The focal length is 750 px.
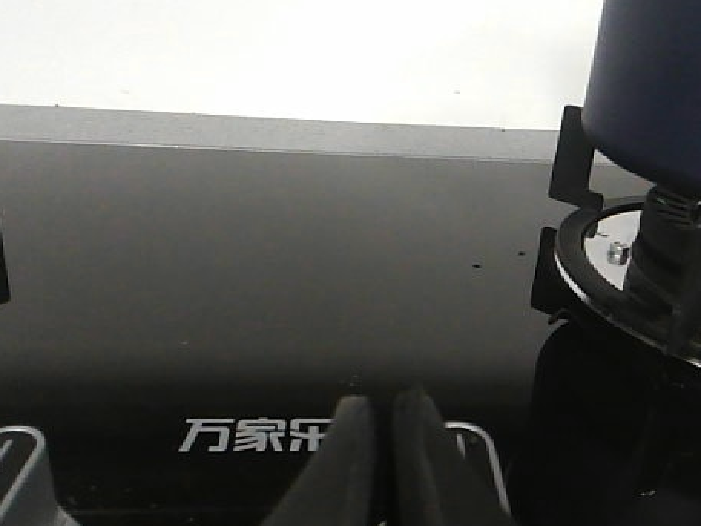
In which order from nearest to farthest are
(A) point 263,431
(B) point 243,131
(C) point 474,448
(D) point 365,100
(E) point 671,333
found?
(C) point 474,448 < (A) point 263,431 < (E) point 671,333 < (B) point 243,131 < (D) point 365,100

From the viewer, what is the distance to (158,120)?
538mm

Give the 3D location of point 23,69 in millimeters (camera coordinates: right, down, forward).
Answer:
(-227, -135, 539)

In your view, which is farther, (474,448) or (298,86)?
(298,86)

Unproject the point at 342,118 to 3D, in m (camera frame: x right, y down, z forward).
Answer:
(-0.006, -0.109, 0.567)

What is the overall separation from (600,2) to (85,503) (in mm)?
479

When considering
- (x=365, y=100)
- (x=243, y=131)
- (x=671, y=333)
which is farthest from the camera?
(x=365, y=100)

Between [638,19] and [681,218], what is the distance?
0.291ft

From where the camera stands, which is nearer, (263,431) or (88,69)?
(263,431)

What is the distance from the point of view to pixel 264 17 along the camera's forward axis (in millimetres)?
530

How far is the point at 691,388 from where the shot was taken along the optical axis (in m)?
0.27

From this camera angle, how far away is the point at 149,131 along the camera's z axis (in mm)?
515

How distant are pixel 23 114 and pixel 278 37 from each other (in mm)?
182

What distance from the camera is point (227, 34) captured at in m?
0.53

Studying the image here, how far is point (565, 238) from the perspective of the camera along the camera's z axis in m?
0.36

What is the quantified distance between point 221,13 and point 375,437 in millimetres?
480

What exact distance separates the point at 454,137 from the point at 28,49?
0.993 ft

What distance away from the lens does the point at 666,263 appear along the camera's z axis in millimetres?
308

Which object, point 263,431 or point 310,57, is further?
point 310,57

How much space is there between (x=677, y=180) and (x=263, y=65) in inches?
13.81

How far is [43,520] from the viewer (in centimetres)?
16.7

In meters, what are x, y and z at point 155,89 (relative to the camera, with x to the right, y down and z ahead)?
(-0.140, -0.125, 0.549)

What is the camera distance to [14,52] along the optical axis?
53.4 centimetres
